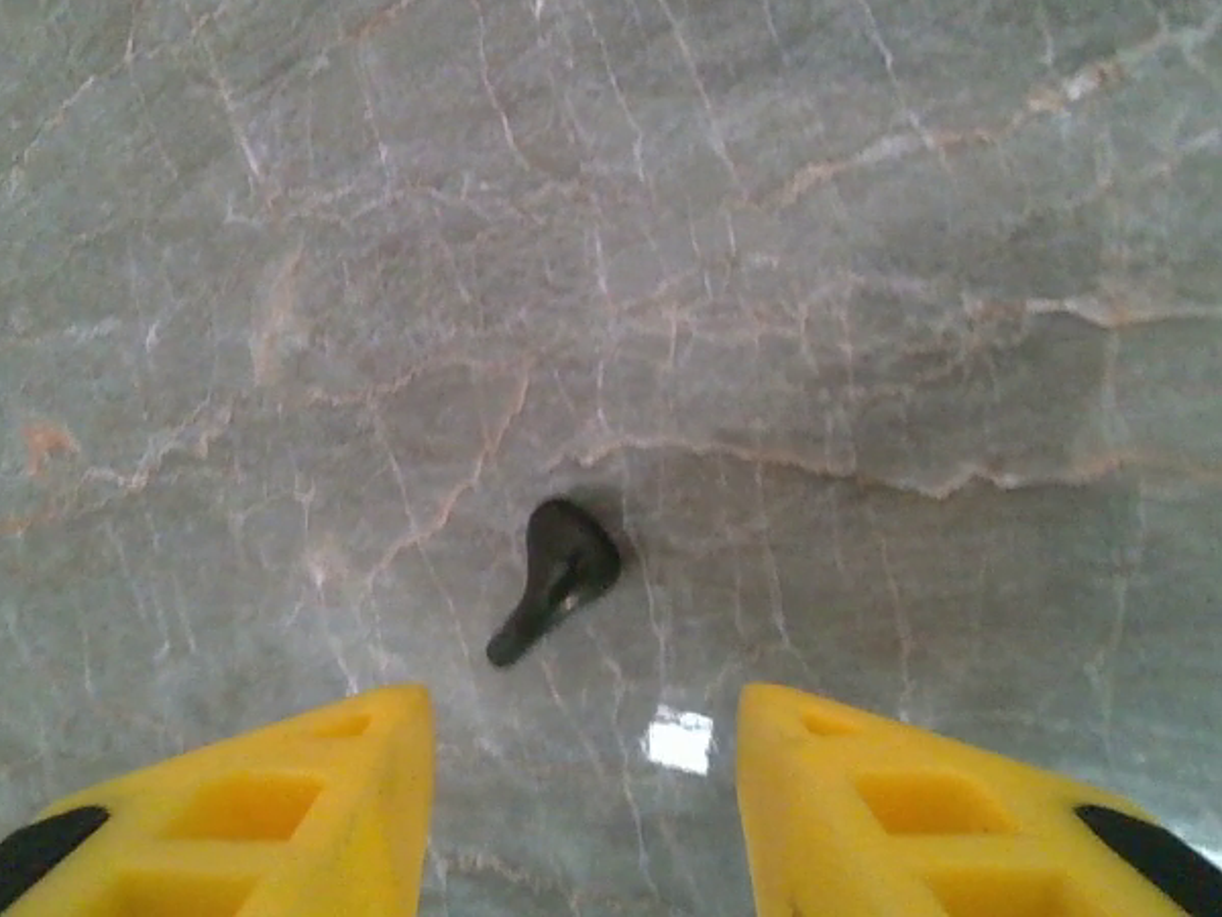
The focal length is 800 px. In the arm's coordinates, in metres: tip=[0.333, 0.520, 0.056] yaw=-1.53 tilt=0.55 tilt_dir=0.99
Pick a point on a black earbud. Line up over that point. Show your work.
Black earbud: pixel (577, 565)
Where the gripper would land: (675, 626)
Gap right in the image ≈ -0.013 m
Gap up in the image ≈ 0.011 m
Image right, in the arm's axes = (cos(yaw), sin(yaw)) = (cos(-1.53), sin(-1.53)) = (0.041, -0.999)
Image up, in the arm's axes = (-sin(yaw), cos(yaw)) = (0.999, 0.041)
Move = gap right * image right + gap up * image up = -0.013 * (0.041, -0.999) + 0.011 * (0.999, 0.041) = (0.010, 0.013) m
New position = tip + move = (0.333, 0.520) + (0.010, 0.013) = (0.343, 0.533) m
Length of the move = sqrt(0.010^2 + 0.013^2) = 0.016 m
Lined up to begin with (within 0.02 m)? 0.016 < 0.02, so yes
